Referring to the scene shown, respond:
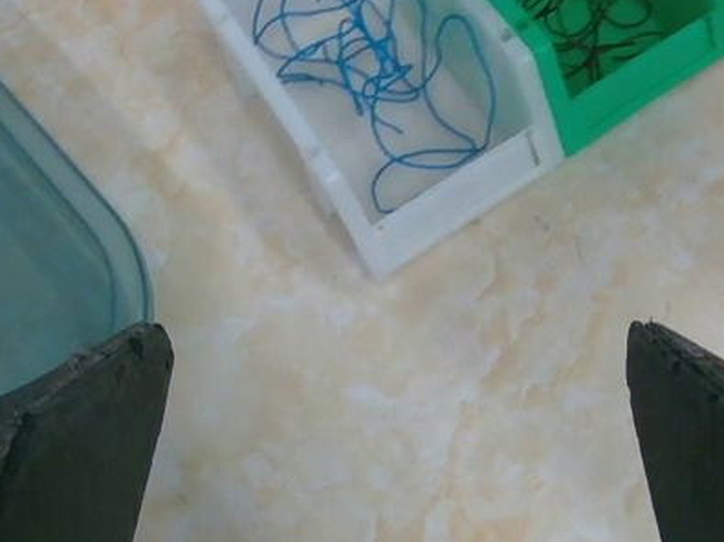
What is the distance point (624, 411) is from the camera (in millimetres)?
406

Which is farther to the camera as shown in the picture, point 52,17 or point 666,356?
point 52,17

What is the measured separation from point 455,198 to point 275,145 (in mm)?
119

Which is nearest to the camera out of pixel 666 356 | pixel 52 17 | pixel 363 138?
pixel 666 356

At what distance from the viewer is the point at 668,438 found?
125mm

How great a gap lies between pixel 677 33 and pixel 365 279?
214 mm

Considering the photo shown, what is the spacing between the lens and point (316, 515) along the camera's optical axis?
402 mm

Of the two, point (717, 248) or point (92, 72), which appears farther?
point (92, 72)

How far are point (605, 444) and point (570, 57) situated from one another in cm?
21.9

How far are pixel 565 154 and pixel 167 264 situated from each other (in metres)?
0.225

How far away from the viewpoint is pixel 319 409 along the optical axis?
0.417m

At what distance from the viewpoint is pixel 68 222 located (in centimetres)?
45.1

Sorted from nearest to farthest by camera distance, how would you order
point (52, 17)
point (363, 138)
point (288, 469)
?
1. point (288, 469)
2. point (363, 138)
3. point (52, 17)

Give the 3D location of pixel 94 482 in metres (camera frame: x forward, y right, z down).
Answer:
(0.117, -0.039, 0.031)

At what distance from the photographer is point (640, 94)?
418 mm

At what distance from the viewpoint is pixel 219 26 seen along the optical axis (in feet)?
1.287

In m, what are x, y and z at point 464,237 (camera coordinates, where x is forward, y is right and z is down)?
(0.437, 0.057, -0.019)

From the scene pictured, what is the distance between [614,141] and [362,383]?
7.84 inches

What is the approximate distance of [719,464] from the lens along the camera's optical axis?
0.106 meters

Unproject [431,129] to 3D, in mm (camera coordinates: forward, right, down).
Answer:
(453, 40, -82)

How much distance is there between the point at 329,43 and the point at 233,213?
11.7 centimetres

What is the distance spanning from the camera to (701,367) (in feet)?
0.377
